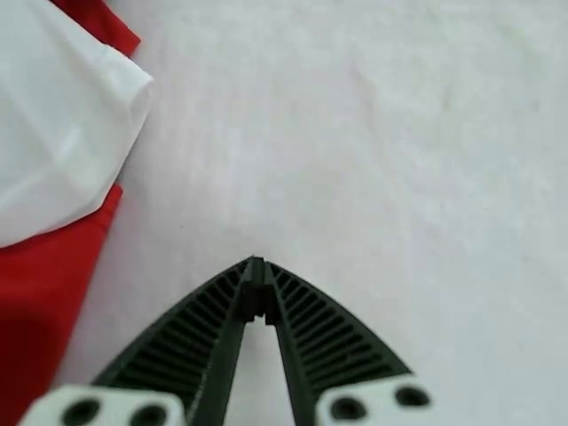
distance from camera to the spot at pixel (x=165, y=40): 157 mm
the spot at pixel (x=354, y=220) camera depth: 138 mm
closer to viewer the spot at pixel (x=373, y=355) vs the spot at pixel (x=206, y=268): the spot at pixel (x=373, y=355)
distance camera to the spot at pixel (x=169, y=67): 155 mm
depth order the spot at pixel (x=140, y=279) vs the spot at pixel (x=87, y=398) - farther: the spot at pixel (x=140, y=279)
